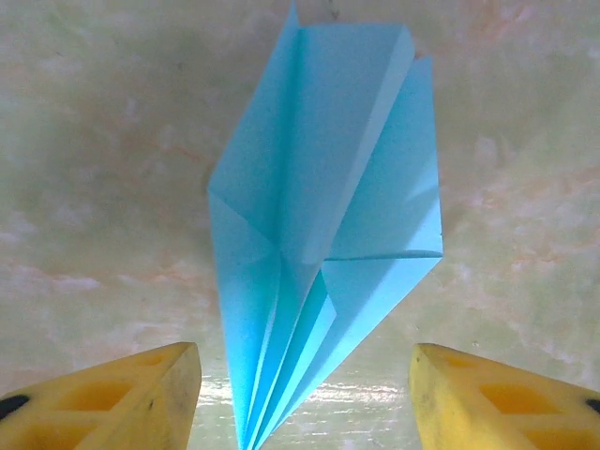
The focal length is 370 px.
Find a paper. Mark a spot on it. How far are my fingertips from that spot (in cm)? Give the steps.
Where the fingertips would meet: pixel (304, 339), depth ≈ 9.5 cm
Paper: pixel (323, 194), depth ≈ 14.0 cm
Ahead = object depth - fingertip depth = 14.0 - 9.5 = 4.5 cm
Right of the fingertips ≈ 0.8 cm
Down from the fingertips ≈ -4.1 cm
Straight-line distance = √(ahead² + right² + down²) = √(4.5² + 0.8² + (-4.1)²) = 6.1 cm
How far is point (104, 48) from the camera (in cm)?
16.3
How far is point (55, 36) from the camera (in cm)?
16.0
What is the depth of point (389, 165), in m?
0.17
